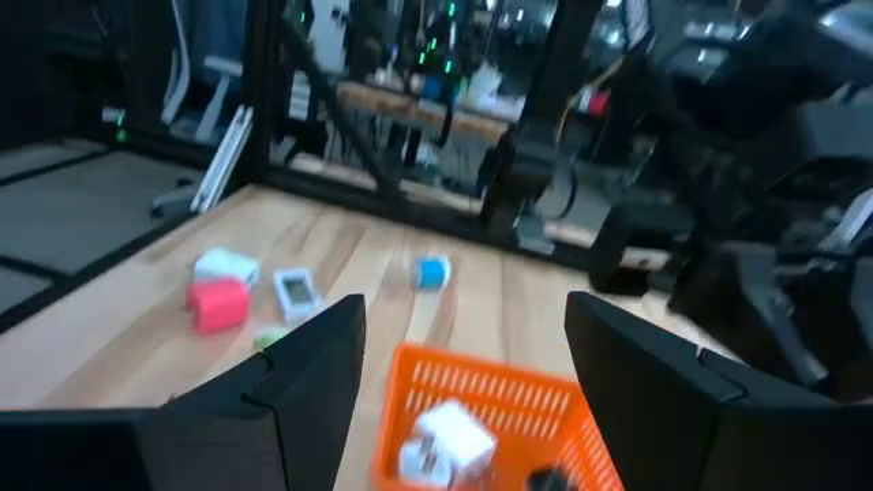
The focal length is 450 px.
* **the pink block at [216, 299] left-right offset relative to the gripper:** Left 18.5 cm
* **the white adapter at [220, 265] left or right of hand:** Left
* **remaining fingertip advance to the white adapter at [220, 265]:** 27.8 cm
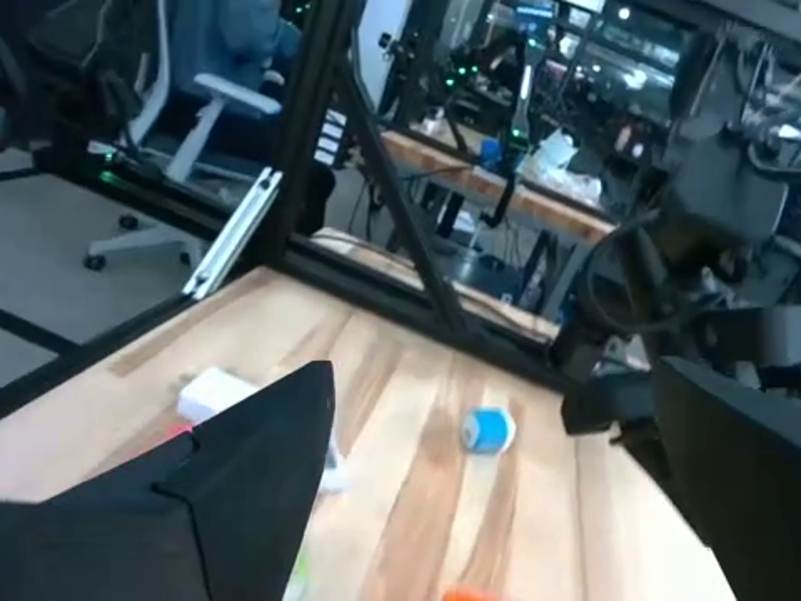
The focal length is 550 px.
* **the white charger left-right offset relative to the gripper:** Left 17.3 cm
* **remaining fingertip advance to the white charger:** 22.3 cm
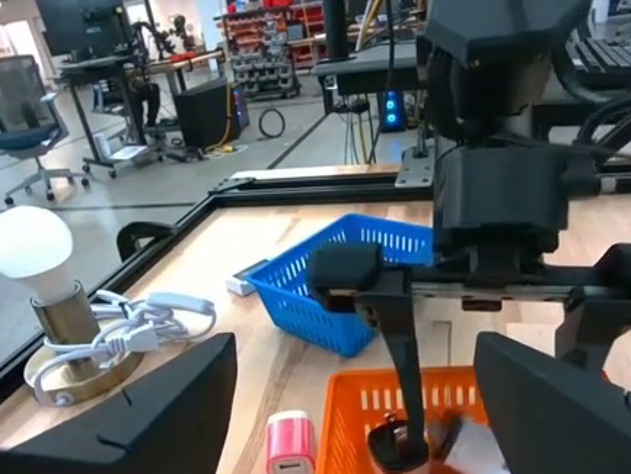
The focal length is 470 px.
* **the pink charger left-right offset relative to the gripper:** Left 2.6 cm
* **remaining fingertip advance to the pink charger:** 13.8 cm
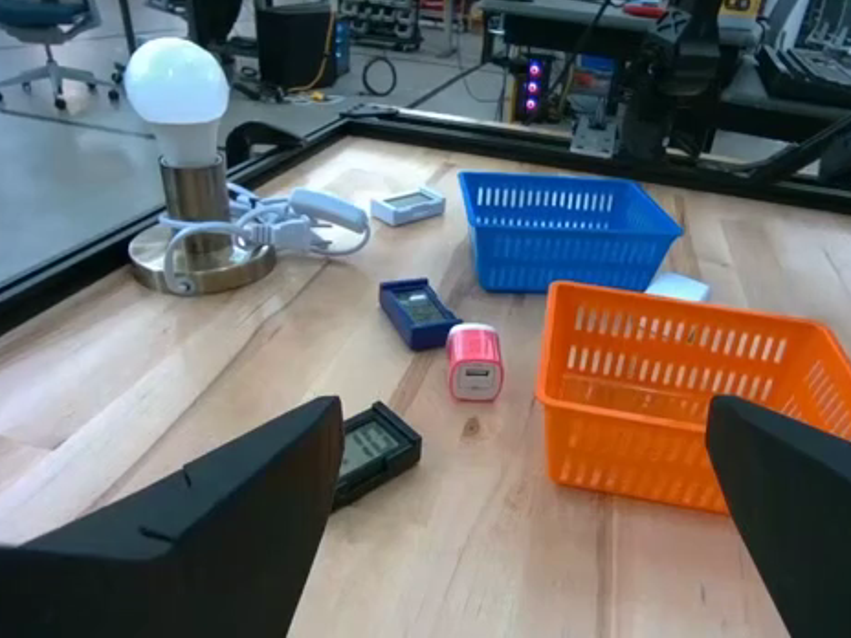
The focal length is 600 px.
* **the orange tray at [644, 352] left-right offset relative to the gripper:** Right 8.1 cm
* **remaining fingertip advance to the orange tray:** 20.3 cm
